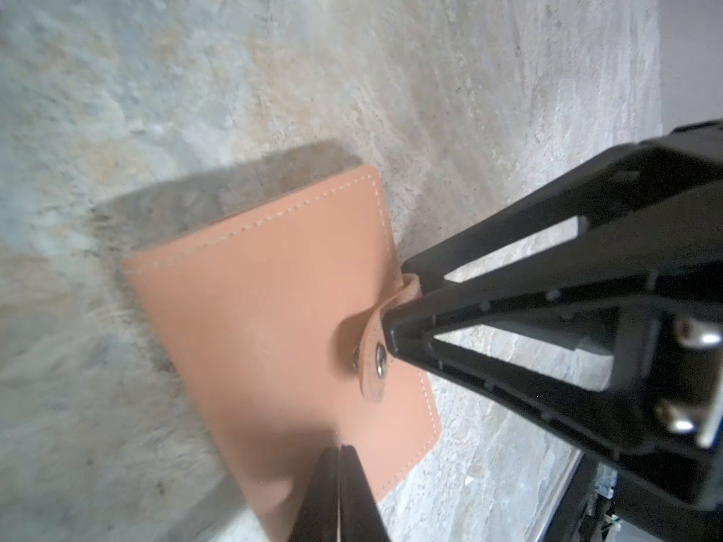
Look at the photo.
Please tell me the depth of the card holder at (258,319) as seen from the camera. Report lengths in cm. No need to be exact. 8 centimeters
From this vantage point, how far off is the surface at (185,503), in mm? 77 millimeters
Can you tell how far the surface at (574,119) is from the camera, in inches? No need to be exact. 9 inches
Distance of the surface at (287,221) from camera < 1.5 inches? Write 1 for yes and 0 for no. 0
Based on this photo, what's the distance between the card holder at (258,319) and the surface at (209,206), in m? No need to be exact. 0.03 meters
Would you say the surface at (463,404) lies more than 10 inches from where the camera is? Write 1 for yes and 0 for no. 0
